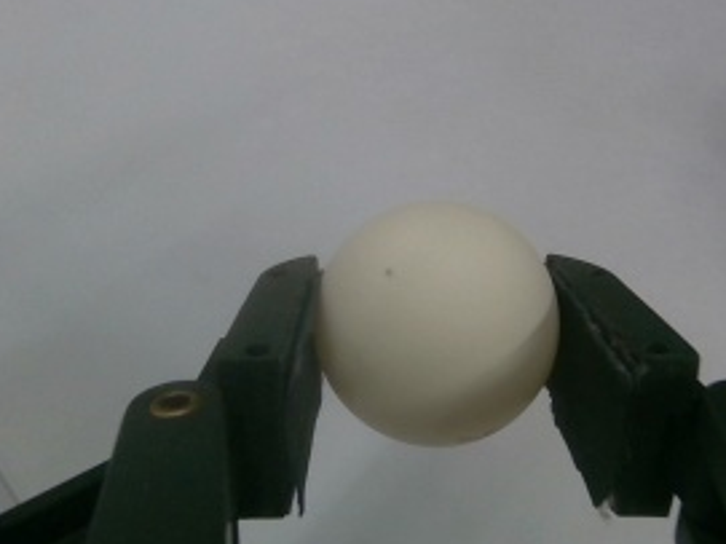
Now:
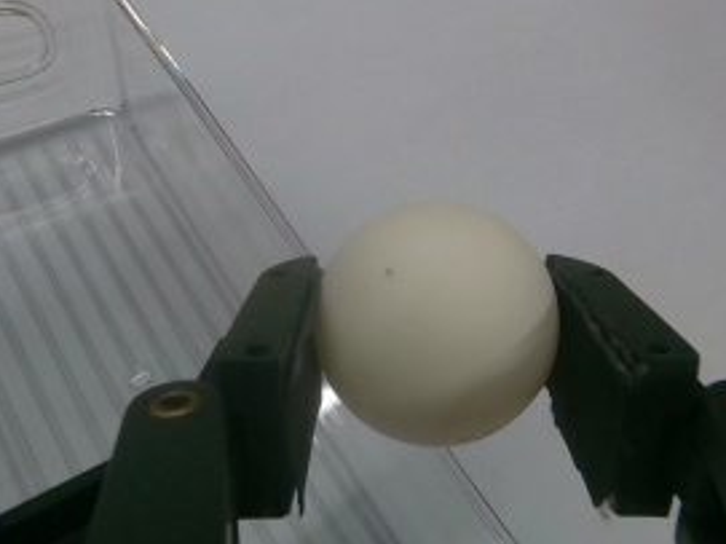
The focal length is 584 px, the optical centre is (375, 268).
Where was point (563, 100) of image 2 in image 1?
[395, 102]
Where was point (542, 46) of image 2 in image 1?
[371, 43]
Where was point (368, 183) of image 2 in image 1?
[141, 225]
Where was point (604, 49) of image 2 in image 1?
[444, 41]
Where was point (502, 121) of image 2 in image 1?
[319, 133]
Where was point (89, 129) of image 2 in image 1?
out of view
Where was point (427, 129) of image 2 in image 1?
[223, 151]
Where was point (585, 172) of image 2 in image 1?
[419, 184]
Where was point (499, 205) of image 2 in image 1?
[311, 234]
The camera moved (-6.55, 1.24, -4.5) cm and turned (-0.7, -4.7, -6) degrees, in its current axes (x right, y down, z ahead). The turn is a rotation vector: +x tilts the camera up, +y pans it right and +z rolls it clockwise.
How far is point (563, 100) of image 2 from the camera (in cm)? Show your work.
In image 1: (395, 102)
Lens distortion: small
Without the rotation = (395, 102) rotated by (0.7, 4.7, 6) degrees = (461, 99)
Disparity in x = 461 - 563 = -102 px
Pixels from centre = 461 - 375 = 86 px
Depth = (focal length * move right - pixels from centre * move ahead) / disparity = (584 * (-6.55) - 86 * (-4.5)) / (-102) = (-3825.2 - (-387)) / (-102) = -3438.2 / (-102) = 33.7 cm
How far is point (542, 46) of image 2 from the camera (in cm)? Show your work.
In image 1: (371, 43)
Lens distortion: small
Without the rotation = (371, 43) rotated by (0.7, 4.7, 6) degrees = (443, 37)
Disparity in x = 443 - 542 = -99 px
Pixels from centre = 443 - 375 = 68 px
Depth = (focal length * move right - pixels from centre * move ahead) / disparity = (584 * (-6.55) - 68 * (-4.5)) / (-99) = (-3825.2 - (-306)) / (-99) = -3519.2 / (-99) = 35.5 cm
